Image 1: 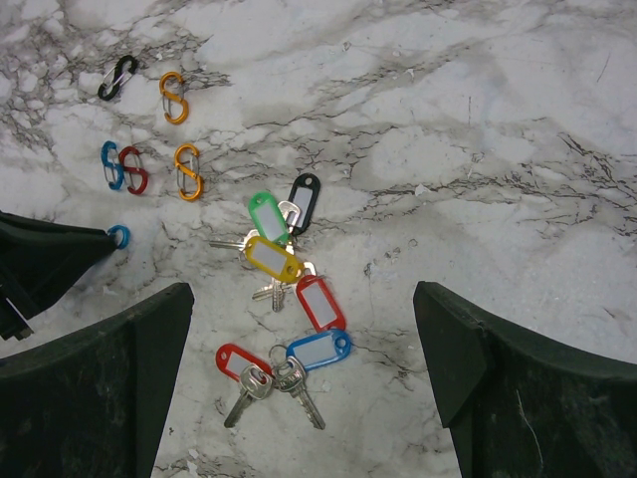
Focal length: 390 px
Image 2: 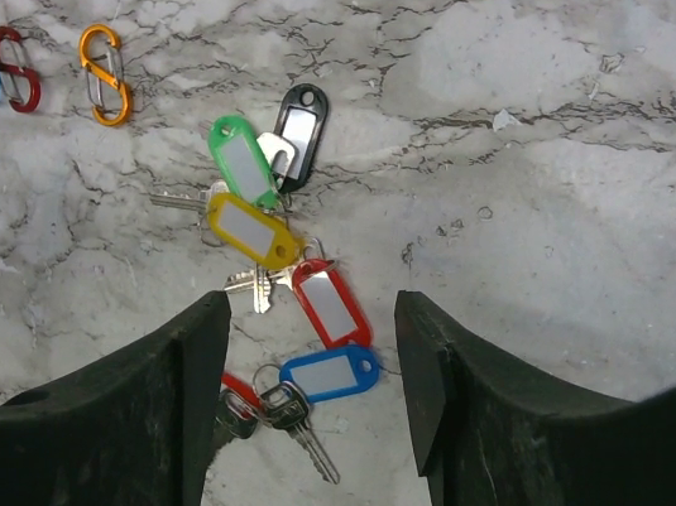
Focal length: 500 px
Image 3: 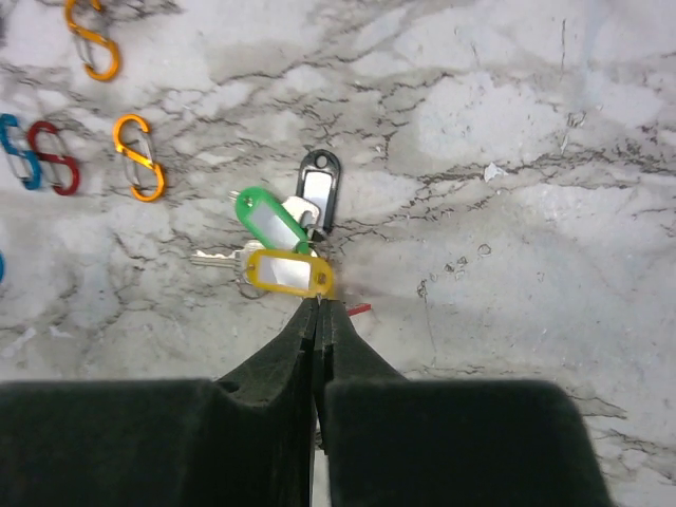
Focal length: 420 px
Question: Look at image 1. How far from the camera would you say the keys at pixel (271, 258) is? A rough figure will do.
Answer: 288 millimeters

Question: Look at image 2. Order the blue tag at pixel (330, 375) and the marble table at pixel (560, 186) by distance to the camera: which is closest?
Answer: the marble table

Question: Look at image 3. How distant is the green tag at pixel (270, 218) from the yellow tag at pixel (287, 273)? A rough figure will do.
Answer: 30 millimeters

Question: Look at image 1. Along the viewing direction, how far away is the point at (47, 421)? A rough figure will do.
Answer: 69 millimeters

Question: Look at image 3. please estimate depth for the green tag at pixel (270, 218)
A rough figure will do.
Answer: 219 millimeters

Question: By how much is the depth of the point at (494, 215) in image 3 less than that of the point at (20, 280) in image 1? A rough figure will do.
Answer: 77 millimeters

